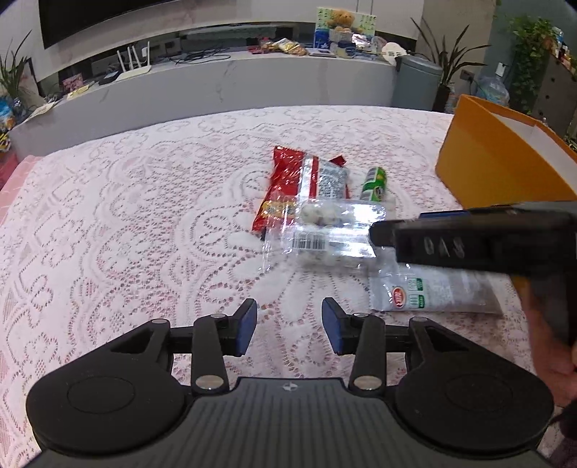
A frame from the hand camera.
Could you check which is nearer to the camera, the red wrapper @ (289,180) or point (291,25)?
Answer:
Looks like the red wrapper @ (289,180).
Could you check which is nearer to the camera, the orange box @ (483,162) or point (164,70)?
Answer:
Looks like the orange box @ (483,162).
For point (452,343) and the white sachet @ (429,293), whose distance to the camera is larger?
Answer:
The white sachet @ (429,293) lies farther out.
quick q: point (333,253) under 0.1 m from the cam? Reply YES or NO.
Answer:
NO
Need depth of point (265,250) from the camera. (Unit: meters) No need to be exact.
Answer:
I'd say 0.23 m.
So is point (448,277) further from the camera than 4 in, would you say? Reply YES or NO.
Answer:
YES
